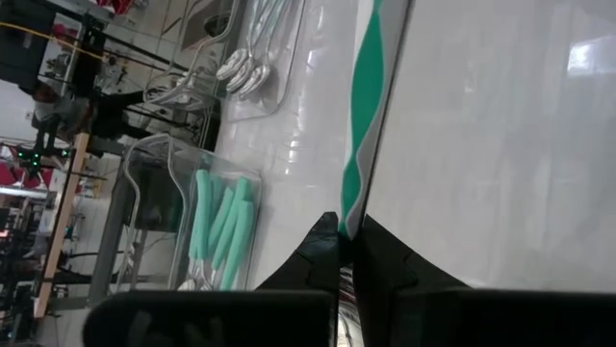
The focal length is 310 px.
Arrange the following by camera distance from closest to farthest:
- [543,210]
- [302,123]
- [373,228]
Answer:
[373,228] → [543,210] → [302,123]

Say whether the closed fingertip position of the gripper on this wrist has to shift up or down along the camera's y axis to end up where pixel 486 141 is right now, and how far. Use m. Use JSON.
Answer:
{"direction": "up", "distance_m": 0.040}

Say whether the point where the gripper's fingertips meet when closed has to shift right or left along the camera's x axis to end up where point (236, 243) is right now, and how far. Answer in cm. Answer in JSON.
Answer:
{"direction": "left", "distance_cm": 8.9}

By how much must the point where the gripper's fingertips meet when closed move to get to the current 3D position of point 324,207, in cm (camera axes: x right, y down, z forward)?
(0.2, 0.8, 16.1)

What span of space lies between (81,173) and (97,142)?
325 mm

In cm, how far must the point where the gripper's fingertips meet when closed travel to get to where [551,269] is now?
11.5

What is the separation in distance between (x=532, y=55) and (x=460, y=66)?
0.041 metres

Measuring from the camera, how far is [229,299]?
3.4 centimetres

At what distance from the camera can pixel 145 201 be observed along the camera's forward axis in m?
2.208

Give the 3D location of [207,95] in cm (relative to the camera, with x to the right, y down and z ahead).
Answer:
(-15.3, -12.0, 46.2)

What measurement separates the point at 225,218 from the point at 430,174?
24.0 centimetres

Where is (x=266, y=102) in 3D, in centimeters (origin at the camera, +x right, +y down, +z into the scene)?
(-5.4, -9.0, 37.9)

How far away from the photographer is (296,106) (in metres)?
0.335

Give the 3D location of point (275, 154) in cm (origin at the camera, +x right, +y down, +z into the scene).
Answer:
(-3.8, -2.4, 34.4)

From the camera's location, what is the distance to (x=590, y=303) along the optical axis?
3.4 cm

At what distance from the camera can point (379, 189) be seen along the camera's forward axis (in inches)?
9.15

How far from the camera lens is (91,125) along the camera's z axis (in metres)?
2.408

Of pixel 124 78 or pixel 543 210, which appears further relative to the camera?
pixel 124 78

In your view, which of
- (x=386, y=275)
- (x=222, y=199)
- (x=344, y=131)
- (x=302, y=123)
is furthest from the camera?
(x=222, y=199)

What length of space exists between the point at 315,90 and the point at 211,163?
0.604ft

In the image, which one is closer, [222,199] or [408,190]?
[408,190]

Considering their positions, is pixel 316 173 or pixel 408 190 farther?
pixel 316 173

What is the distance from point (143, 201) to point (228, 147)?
2.089 metres

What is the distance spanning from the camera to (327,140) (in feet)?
0.941

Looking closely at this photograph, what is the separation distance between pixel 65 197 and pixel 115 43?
4.024ft

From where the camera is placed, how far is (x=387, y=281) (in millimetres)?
61

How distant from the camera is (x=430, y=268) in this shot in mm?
66
